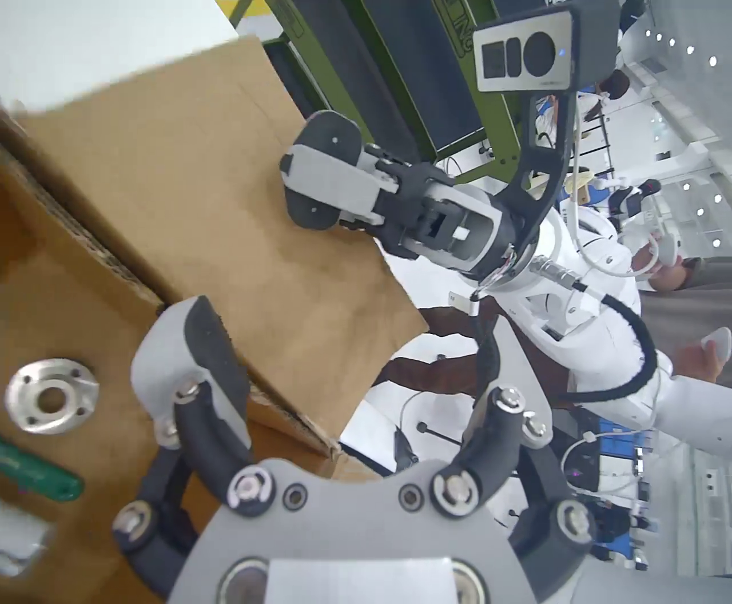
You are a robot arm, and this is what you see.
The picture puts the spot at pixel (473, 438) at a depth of 0.072 metres.
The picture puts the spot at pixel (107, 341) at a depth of 0.220 metres.
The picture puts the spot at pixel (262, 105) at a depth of 0.135 metres.
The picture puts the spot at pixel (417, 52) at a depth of 0.887 metres.
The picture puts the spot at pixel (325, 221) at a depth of 0.154 metres.
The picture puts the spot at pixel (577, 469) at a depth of 1.433 metres.
